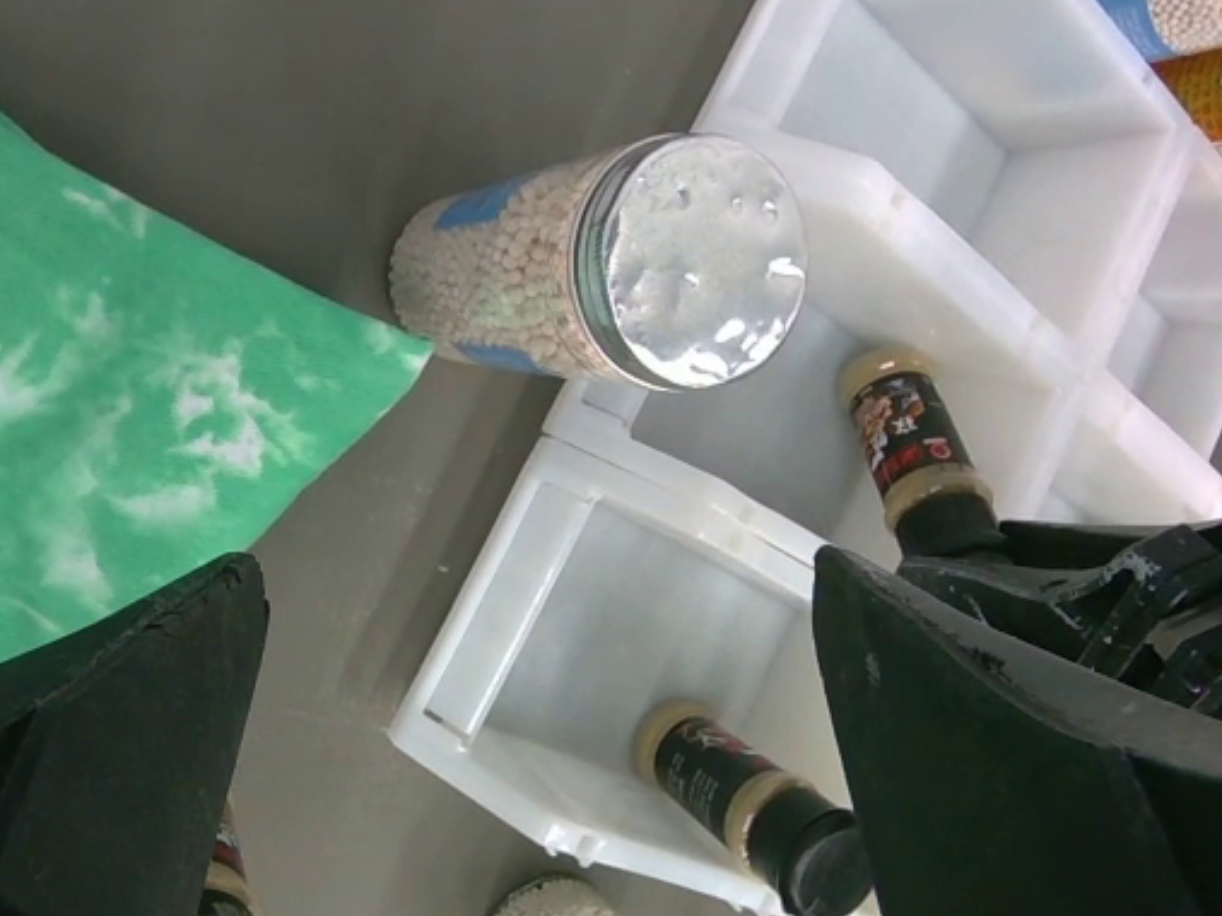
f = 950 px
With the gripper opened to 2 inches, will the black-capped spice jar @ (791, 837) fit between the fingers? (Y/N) Y
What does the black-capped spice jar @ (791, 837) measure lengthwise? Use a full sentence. Tip to tip, the black-capped spice jar @ (791, 837) measures about 4 inches.
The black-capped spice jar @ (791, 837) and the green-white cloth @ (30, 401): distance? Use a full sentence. The Euclidean distance from the black-capped spice jar @ (791, 837) to the green-white cloth @ (30, 401) measures 11 inches.
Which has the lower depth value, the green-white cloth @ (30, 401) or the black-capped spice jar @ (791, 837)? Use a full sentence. Between the green-white cloth @ (30, 401) and the black-capped spice jar @ (791, 837), the one closer to the camera is the green-white cloth.
